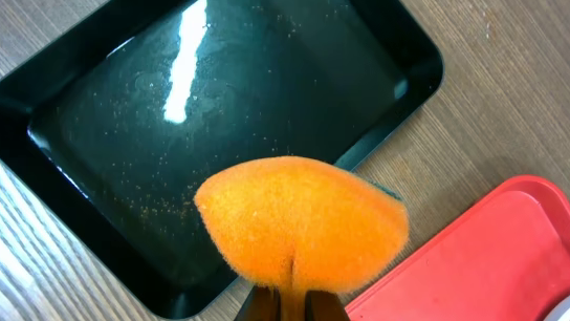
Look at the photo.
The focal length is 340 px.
1. Would you say the surface at x=426, y=158 lies more than 600 mm from where the camera is?
No
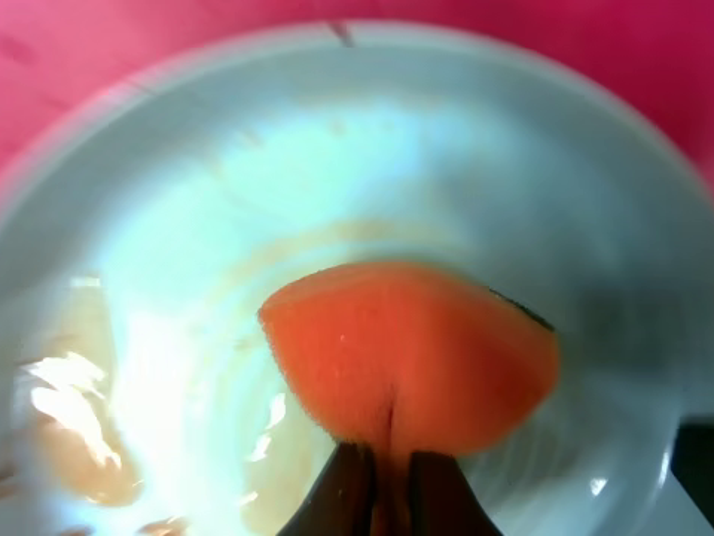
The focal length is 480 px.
2. Would you say the surface at x=2, y=305 lies more than 200 mm from where the camera is?
No
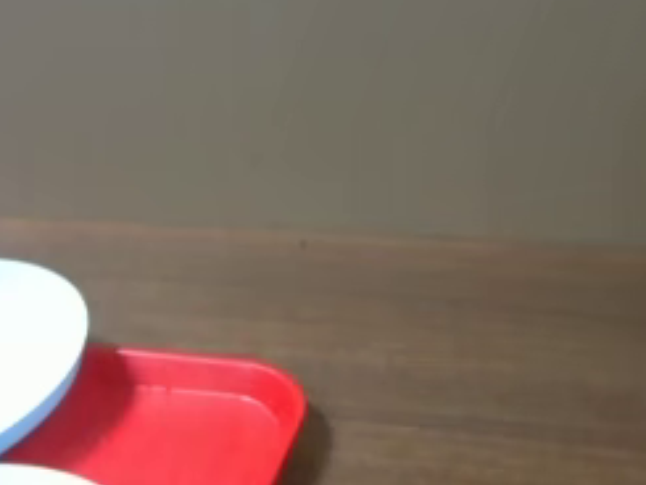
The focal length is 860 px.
3. Would you say the surface at x=626, y=151 lies more than 900 mm from where the camera is?
No
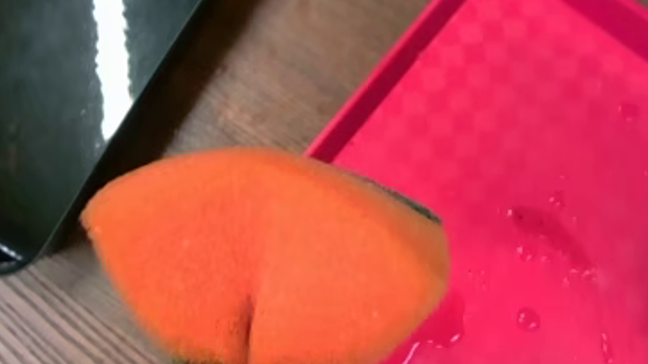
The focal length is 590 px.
4. Would you say the surface at x=618, y=187 lies more than 800 mm from where the camera is?
No
